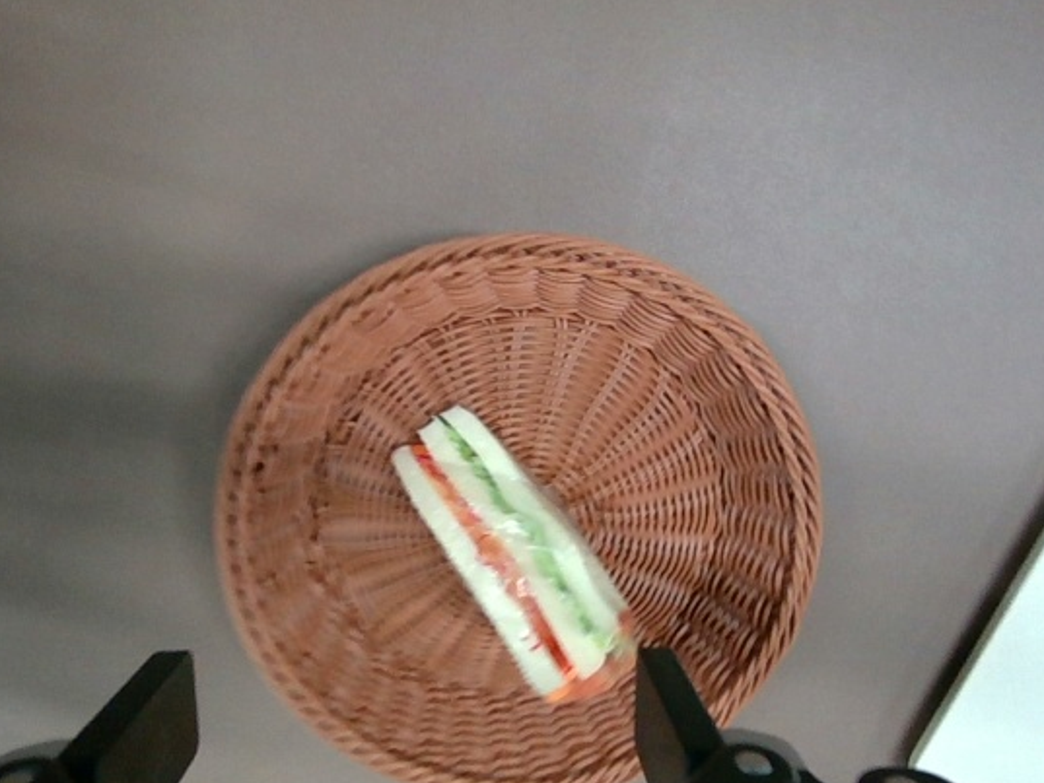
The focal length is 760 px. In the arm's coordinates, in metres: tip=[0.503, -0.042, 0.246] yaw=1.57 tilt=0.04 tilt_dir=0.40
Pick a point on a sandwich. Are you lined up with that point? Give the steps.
Sandwich: at (516, 556)
Spot straight below the gripper: (476, 429)
Error right in the image ≈ 0.018 m
Error up in the image ≈ -0.051 m
Image right, in the arm's axes = (cos(yaw), sin(yaw)) = (cos(1.57), sin(1.57)) = (0.001, 1.000)
Image up, in the arm's axes = (-sin(yaw), cos(yaw)) = (-1.000, 0.001)
Move = error right · image right + error up · image up = 0.018 · (0.001, 1.000) + (-0.051) · (-1.000, 0.001) = (0.051, 0.018) m
Target = tip + move = (0.503, -0.042) + (0.051, 0.018) = (0.554, -0.024) m
Length of the move = √(0.051² + 0.018²) = 0.054 m
Lined up (within 0.02 m)? 0.054 ≥ 0.02, so no
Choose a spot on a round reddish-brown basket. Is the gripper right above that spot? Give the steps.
Round reddish-brown basket: at (302, 576)
Spot straight below the gripper: (476, 429)
Error right in the image ≈ -0.093 m
Error up in the image ≈ -0.081 m
Image right, in the arm's axes = (cos(yaw), sin(yaw)) = (cos(1.57), sin(1.57)) = (0.001, 1.000)
Image up, in the arm's axes = (-sin(yaw), cos(yaw)) = (-1.000, 0.001)
Move = error right · image right + error up · image up = -0.093 · (0.001, 1.000) + (-0.081) · (-1.000, 0.001) = (0.081, -0.093) m
Target = tip + move = (0.503, -0.042) + (0.081, -0.093) = (0.584, -0.135) m
Length of the move = √(0.081² + (-0.093)²) = 0.123 m
Lined up (within 0.02 m)? 0.123 ≥ 0.02, so no
